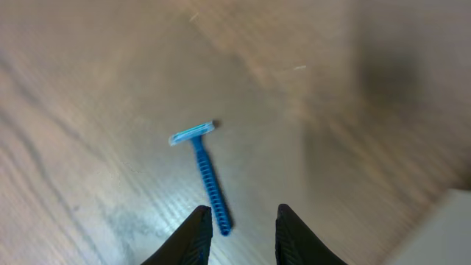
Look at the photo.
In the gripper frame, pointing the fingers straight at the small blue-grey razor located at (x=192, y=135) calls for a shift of 4.9 cm left and 4.5 cm down.
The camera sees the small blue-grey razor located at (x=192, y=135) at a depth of 26.1 cm.
